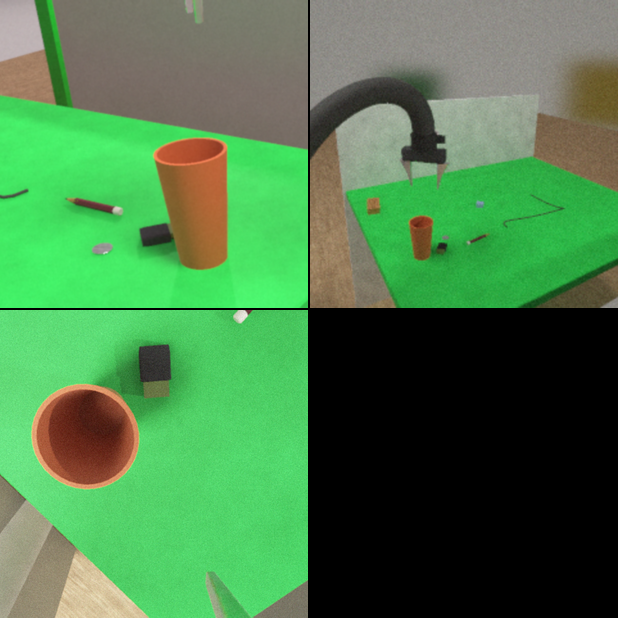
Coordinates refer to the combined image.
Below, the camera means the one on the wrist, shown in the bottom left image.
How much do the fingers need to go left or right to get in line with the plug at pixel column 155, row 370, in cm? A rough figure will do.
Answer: right by 3
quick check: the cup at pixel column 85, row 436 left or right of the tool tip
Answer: left
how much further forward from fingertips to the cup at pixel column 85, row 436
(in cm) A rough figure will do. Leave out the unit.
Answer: 20
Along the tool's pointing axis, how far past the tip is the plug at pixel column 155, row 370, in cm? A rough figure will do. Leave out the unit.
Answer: 21
